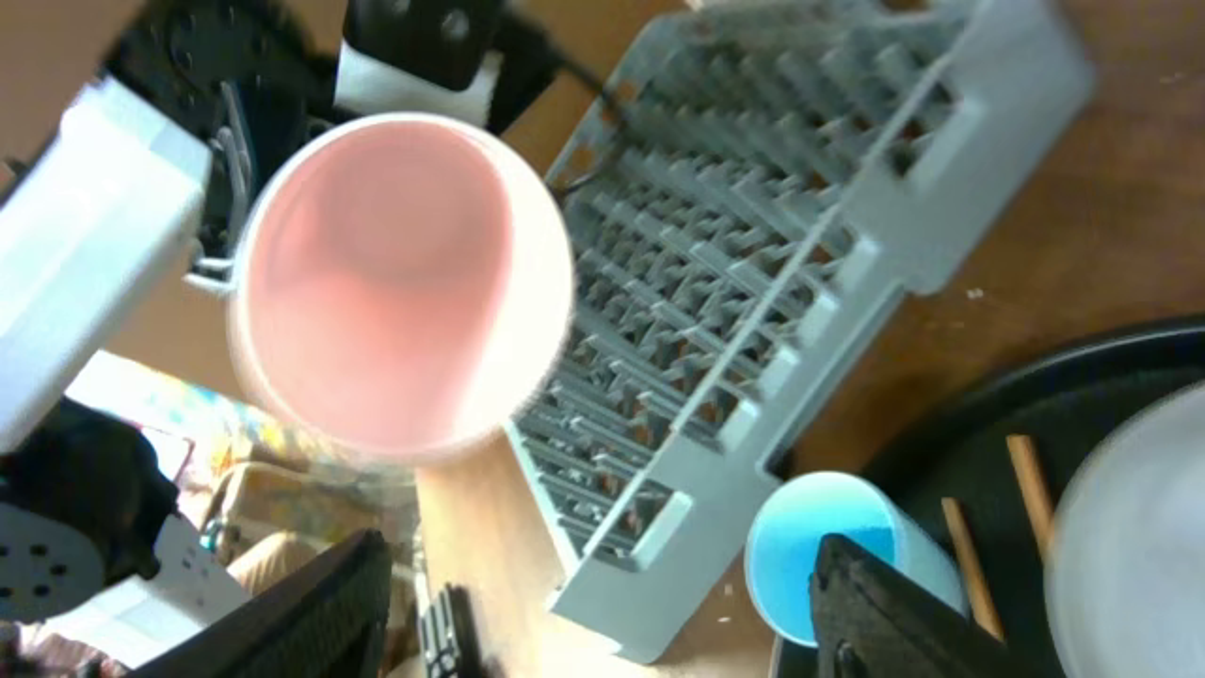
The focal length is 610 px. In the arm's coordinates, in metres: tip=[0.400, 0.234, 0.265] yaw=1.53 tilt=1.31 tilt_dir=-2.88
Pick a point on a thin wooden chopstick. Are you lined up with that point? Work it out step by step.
Thin wooden chopstick: pixel (961, 533)
Where the gripper would land if lowered straight down: below the image
Offset right in the image ≈ -0.026 m
Offset up in the image ≈ 0.097 m
Image right, in the arm's axes = (cos(yaw), sin(yaw)) = (cos(1.53), sin(1.53)) = (0.041, 0.999)
Image up, in the arm's axes = (-sin(yaw), cos(yaw)) = (-0.999, 0.041)
Move = offset right × image right + offset up × image up = -0.026 × (0.041, 0.999) + 0.097 × (-0.999, 0.041) = (-0.098, -0.022) m
New position = tip + move = (0.400, 0.234) + (-0.098, -0.022) = (0.302, 0.212) m
Distance to move = √((-0.098)² + (-0.022)²) = 0.100 m
Lined up (within 0.02 m)? 0.100 ≥ 0.02, so no
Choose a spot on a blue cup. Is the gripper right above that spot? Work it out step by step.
Blue cup: pixel (825, 505)
Where the gripper would land if lowered straight down: below the image
Offset right in the image ≈ -0.061 m
Offset up in the image ≈ 0.104 m
Image right, in the arm's axes = (cos(yaw), sin(yaw)) = (cos(1.53), sin(1.53)) = (0.041, 0.999)
Image up, in the arm's axes = (-sin(yaw), cos(yaw)) = (-0.999, 0.041)
Move = offset right × image right + offset up × image up = -0.061 × (0.041, 0.999) + 0.104 × (-0.999, 0.041) = (-0.106, -0.057) m
New position = tip + move = (0.400, 0.234) + (-0.106, -0.057) = (0.294, 0.177) m
Distance to move = √((-0.106)² + (-0.057)²) = 0.120 m
Lined up (within 0.02 m)? 0.120 ≥ 0.02, so no
